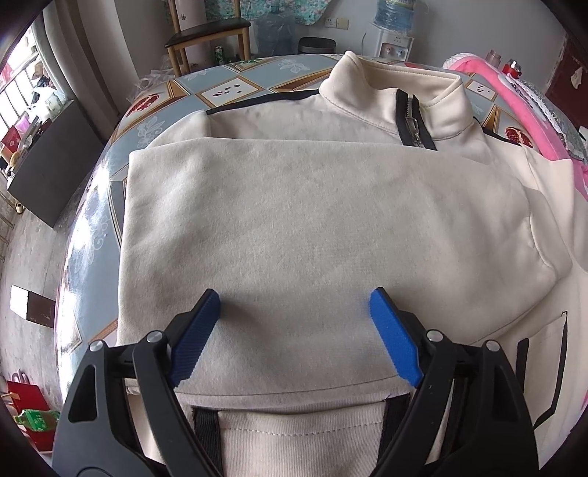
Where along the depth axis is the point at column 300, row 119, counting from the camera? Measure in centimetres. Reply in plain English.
Looks like 18.5cm.
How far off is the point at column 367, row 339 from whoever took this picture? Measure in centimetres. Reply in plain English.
Depth: 10.1cm.
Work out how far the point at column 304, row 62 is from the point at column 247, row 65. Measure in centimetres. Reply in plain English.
approx 8.6cm
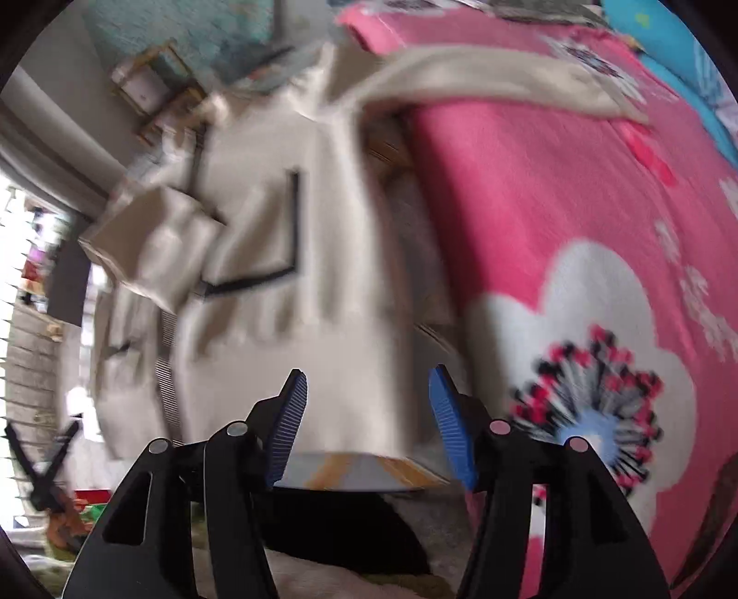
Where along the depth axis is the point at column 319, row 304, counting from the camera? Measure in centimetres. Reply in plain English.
Looks like 23.0cm.
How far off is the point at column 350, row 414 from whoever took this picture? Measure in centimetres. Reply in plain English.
Depth: 18.6cm.
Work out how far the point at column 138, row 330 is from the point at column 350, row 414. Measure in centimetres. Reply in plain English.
approx 31.9cm
